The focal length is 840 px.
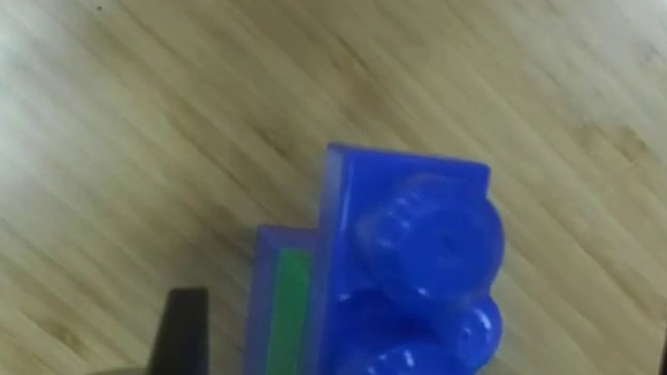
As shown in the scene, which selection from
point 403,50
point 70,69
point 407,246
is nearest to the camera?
point 407,246

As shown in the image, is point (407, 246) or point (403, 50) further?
point (403, 50)

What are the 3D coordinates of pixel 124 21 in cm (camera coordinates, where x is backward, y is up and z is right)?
(-24.4, 4.8, -6.1)

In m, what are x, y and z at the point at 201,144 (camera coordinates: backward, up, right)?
(-0.254, 0.013, -0.040)

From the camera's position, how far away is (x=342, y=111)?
261 mm

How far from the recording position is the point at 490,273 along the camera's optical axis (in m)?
0.158

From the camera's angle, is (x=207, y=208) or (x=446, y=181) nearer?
(x=446, y=181)

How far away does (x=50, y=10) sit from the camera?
23.9 cm

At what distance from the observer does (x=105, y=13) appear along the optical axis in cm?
24.2

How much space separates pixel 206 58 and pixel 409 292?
124mm

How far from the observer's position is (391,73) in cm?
26.3

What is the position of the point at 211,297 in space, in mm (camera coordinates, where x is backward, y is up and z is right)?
(-262, -35, -39)

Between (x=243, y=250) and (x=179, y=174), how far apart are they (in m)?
0.031

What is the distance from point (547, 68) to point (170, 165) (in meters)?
0.123

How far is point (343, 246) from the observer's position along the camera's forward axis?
0.534 ft

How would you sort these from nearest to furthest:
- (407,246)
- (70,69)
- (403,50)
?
(407,246), (70,69), (403,50)

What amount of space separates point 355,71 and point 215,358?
3.93 inches

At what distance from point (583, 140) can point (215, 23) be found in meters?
0.125

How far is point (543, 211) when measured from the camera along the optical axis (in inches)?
11.05

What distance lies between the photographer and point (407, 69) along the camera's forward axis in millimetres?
264

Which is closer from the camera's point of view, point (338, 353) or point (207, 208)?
point (338, 353)

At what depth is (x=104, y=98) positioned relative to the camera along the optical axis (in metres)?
0.246
